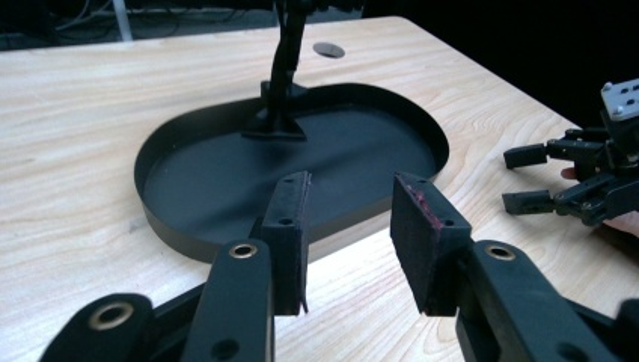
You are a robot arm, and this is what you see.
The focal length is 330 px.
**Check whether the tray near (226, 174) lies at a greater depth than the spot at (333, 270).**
yep

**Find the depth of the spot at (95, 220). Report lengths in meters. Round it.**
0.24m.

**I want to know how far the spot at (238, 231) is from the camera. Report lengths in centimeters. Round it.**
Roughly 25cm from the viewpoint.

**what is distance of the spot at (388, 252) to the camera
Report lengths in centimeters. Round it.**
Around 27cm.

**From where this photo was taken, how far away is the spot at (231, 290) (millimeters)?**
Somewhere near 58mm.

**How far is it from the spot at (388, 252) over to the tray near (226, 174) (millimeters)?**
Just about 154mm.

